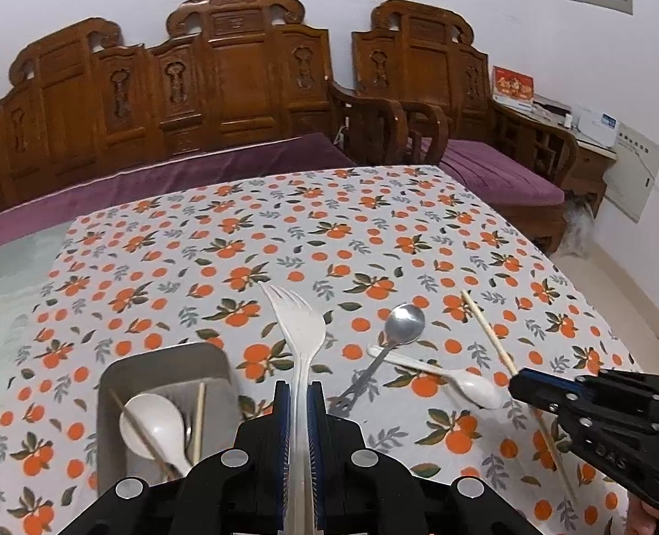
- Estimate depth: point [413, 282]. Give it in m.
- roughly 0.442 m
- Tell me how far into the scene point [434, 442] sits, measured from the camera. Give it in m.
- roughly 0.268 m
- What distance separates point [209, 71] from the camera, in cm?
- roughly 107.3 cm
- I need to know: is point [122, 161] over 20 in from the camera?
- yes
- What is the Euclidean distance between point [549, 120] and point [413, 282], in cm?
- roughly 152.2 cm
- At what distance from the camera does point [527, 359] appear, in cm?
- roughly 34.4 cm
